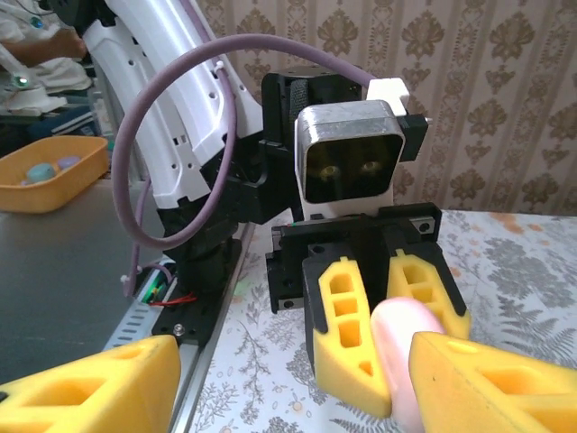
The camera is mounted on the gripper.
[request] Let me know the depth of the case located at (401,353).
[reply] ~12.4 cm.
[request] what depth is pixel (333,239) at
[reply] ~18.4 cm.
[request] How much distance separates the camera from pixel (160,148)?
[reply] ~36.4 cm.
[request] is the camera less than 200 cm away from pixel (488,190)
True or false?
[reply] True.
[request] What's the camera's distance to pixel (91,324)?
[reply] ~44.1 cm.
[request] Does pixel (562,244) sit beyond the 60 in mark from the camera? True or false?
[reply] False.
